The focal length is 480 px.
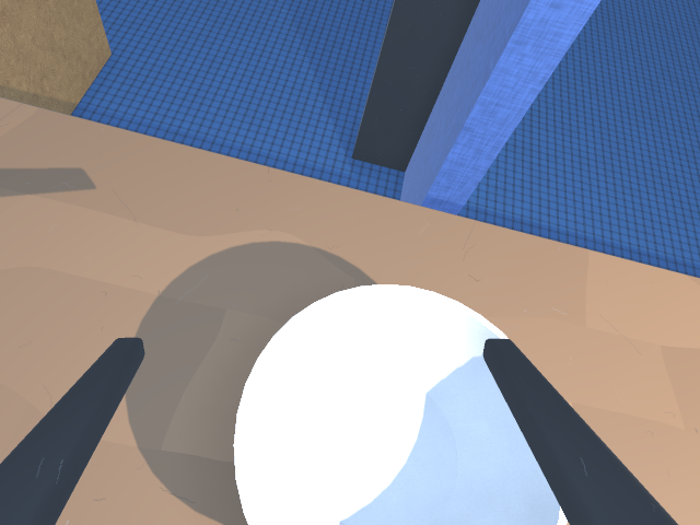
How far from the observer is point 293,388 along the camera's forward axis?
0.20 m

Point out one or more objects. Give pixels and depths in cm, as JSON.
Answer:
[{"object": "bowl", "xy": [384, 420], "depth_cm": 21.4}]

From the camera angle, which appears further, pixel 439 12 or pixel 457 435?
pixel 439 12

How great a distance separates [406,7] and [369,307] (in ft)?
3.42

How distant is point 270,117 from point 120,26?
2.104 feet

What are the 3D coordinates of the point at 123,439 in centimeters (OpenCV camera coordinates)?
(-9.4, 7.3, 19.4)

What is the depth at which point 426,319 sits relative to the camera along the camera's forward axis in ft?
0.71

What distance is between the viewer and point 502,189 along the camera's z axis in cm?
156.4

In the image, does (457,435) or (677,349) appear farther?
(677,349)

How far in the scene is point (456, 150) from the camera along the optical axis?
0.94 m

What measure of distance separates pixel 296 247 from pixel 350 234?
0.101ft

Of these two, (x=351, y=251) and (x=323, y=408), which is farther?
(x=351, y=251)

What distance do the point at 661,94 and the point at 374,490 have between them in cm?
224.0

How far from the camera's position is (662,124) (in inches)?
73.14

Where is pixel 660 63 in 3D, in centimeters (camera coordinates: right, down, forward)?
(125.9, -80.8, 204.2)

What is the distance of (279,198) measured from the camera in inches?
10.45

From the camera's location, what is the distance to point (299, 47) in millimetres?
1721

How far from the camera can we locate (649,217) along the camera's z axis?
5.307 feet
